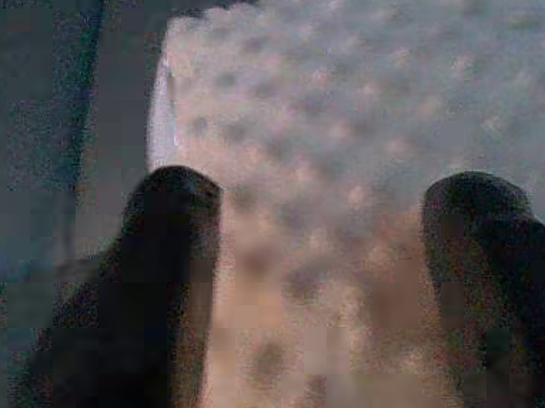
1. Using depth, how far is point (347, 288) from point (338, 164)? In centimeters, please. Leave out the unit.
3.4
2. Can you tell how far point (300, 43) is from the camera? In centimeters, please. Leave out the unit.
18.3
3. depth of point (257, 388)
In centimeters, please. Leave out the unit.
10.8
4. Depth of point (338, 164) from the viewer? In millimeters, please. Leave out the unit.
136
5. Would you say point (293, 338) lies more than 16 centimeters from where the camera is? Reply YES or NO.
NO
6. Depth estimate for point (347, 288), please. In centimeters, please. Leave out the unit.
11.3
